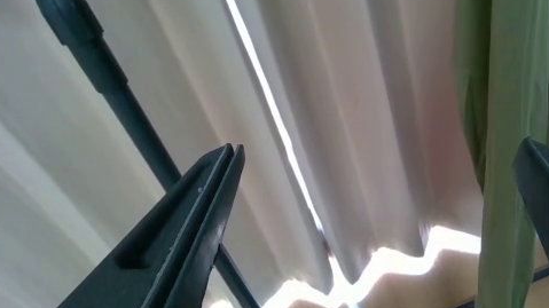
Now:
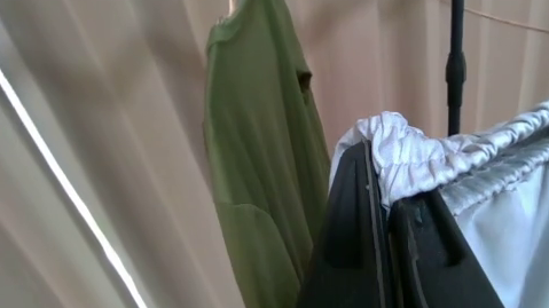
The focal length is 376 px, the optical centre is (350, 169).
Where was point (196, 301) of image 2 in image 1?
[351, 173]
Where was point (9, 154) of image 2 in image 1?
out of view
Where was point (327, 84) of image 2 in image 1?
out of view
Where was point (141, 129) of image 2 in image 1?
out of view
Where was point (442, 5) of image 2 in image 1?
out of view
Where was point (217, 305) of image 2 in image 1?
[370, 182]
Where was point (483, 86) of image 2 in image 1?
out of view
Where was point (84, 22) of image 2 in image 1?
out of view
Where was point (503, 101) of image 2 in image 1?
out of view
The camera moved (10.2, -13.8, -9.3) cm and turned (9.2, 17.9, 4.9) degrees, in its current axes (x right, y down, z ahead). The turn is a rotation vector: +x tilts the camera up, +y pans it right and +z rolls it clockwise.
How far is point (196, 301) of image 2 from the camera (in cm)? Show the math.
Match in image 1: (351, 173)
Lens distortion: small
Without the rotation = (351, 173) rotated by (-9.2, -17.9, -4.9) degrees = (232, 241)
Shift in y = 241 − 301 = -60 px
Pixels from centre = 241 − 169 = 72 px
Depth = (focal length × move down − pixels from centre × move ahead) / shift = (376 × (-13.8) − 72 × (-9.3)) / (-60) = (-5188.8 − (-669.6)) / (-60) = -4519.2 / (-60) = 75.3 cm
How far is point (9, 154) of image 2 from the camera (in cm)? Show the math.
Match in image 1: out of view, so can't triangulate
Depth by eye ≈ 47.8 cm
